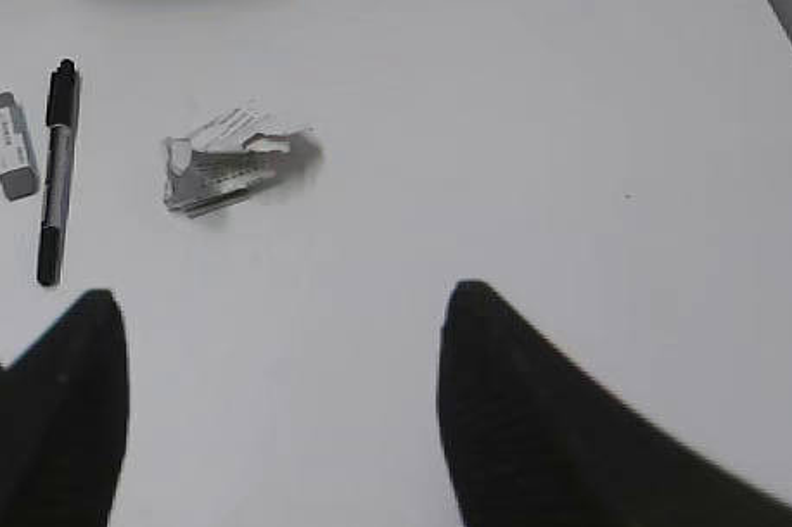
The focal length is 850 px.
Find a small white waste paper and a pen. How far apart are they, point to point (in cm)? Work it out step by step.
Small white waste paper: at (223, 161), depth: about 40.9 cm
Pen: at (61, 114), depth: about 44.0 cm
Difference across the image: about 9.0 cm
Depth difference = 44.0 - 40.9 = 3.1 cm
Total distance = sqrt(difference across the image^2 + depth difference^2) = sqrt(9.0^2 + 3.1^2) = 9.5 cm
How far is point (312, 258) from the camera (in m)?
0.39
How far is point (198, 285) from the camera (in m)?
0.38
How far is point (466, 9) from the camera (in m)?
0.48
